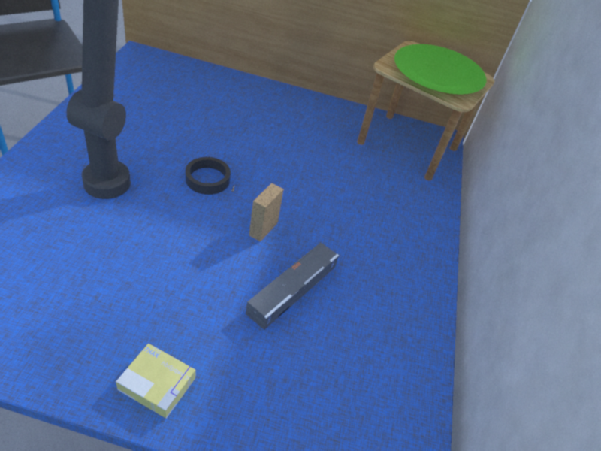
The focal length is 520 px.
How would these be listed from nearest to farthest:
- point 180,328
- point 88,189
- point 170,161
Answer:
point 180,328
point 88,189
point 170,161

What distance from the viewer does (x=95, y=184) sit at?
1.015 meters

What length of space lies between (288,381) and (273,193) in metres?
0.347

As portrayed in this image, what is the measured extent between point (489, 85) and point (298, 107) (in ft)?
1.551

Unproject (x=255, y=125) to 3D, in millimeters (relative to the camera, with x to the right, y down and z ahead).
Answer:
(-112, -248, 1287)

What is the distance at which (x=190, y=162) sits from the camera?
1118 millimetres

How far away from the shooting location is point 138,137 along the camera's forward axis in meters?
1.187

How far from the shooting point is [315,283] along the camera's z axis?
3.180 ft

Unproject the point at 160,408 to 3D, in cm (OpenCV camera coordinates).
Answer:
(-20.0, 26.2, 74.5)

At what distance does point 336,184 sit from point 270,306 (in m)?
0.402

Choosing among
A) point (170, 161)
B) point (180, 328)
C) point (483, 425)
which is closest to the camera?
point (483, 425)

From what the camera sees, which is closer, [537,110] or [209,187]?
[537,110]

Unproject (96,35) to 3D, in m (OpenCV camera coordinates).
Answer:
(-0.331, -0.308, 0.845)

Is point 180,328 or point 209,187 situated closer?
point 180,328

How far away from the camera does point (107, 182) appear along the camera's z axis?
1.024 meters

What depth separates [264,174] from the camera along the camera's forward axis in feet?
3.828

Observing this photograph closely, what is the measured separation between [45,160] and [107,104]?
27.1 centimetres

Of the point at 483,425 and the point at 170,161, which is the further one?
the point at 170,161

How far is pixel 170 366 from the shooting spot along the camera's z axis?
788mm

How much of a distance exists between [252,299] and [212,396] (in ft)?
0.555

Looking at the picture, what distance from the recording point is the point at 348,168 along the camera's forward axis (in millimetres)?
1225

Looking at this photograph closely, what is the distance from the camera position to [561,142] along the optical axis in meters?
0.760

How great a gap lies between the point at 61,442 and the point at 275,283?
1053mm
